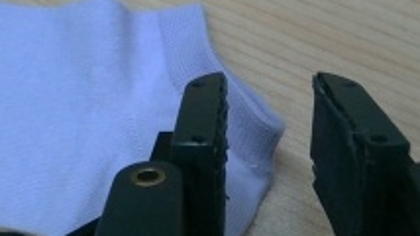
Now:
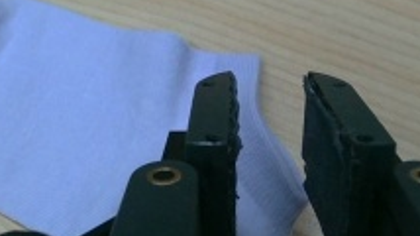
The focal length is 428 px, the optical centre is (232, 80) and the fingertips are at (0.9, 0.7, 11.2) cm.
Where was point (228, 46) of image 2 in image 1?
[245, 40]
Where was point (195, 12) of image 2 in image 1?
[210, 1]
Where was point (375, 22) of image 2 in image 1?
[410, 19]
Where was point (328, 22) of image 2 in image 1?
[358, 17]
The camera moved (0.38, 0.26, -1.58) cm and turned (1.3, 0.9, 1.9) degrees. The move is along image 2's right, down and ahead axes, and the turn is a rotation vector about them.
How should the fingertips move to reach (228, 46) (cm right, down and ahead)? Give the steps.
Match in image 1: (245, 40)
Lens distortion: small
Without the rotation = (245, 40) rotated by (-1.3, -0.9, -1.9) degrees = (237, 49)
Disparity in x = 237 - 228 = 9 px, too small to triangulate
Estimated depth ≈ 17.2 cm
Right of the camera = (x - centre x) · depth / focal length = (228 - 232) · 17.2 / 428 = -0.2 cm
Down from the camera = (y - centre y) · depth / focal length = (46 - 80) · 17.2 / 428 = -1.4 cm
Offset = (right, down, depth) - fingertips = (-0.2, -1.4, 17.2) - (0.9, 0.7, 11.2) = (-1.1, -2.1, 6.0) cm
Would the fingertips close on that exact spot? no
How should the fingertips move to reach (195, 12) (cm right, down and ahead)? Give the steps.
Match in image 1: (210, 1)
Lens distortion: small
Without the rotation = (210, 1) rotated by (-1.3, -0.9, -1.9) degrees = (201, 12)
Disparity in x = 201 - 195 = 6 px, too small to triangulate
Estimated depth ≈ 18.3 cm
Right of the camera = (x - centre x) · depth / focal length = (195 - 232) · 18.3 / 428 = -1.6 cm
Down from the camera = (y - centre y) · depth / focal length = (12 - 80) · 18.3 / 428 = -2.9 cm
Offset = (right, down, depth) - fingertips = (-1.6, -2.9, 18.3) - (0.9, 0.7, 11.2) = (-2.5, -3.6, 7.1) cm
Would the fingertips close on that exact spot? no
